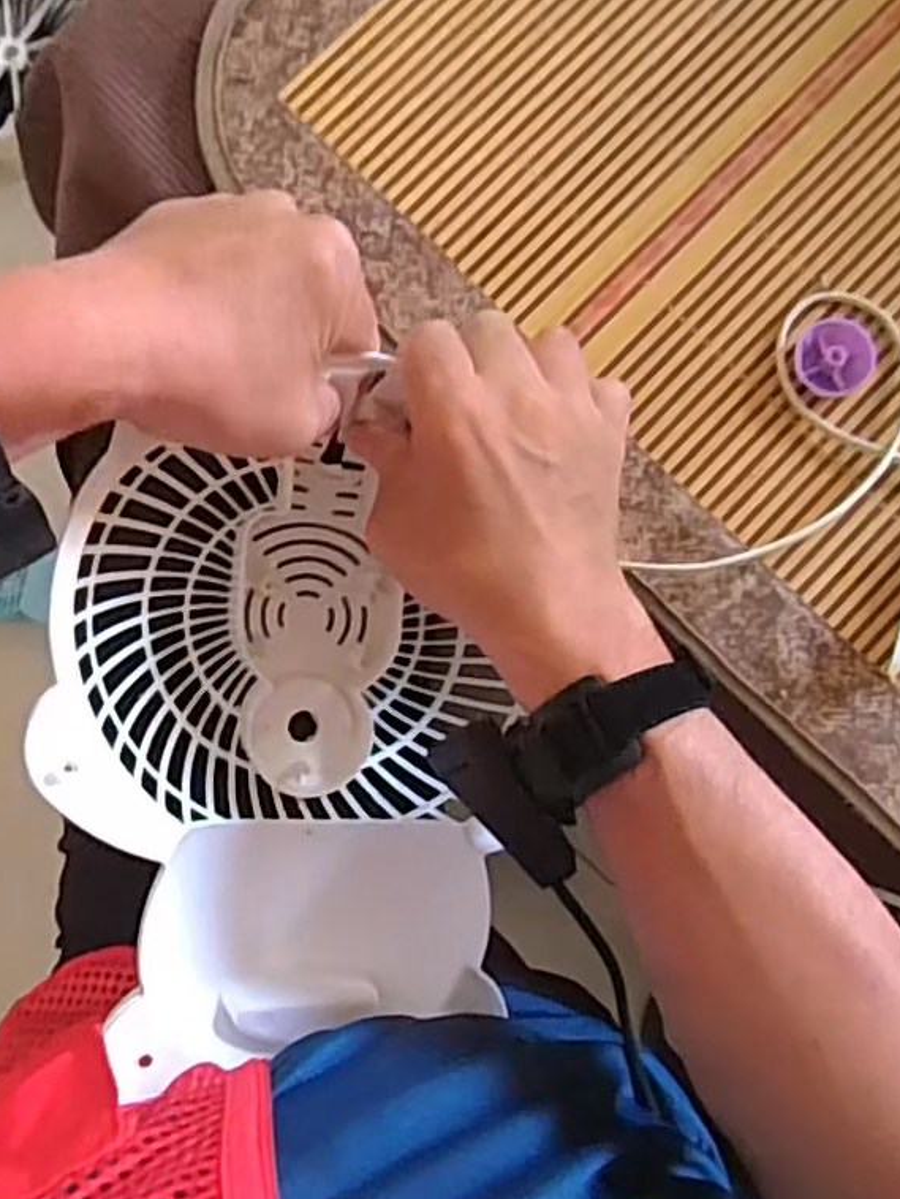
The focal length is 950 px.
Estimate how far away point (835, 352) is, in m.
0.425
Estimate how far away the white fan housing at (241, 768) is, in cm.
42.7
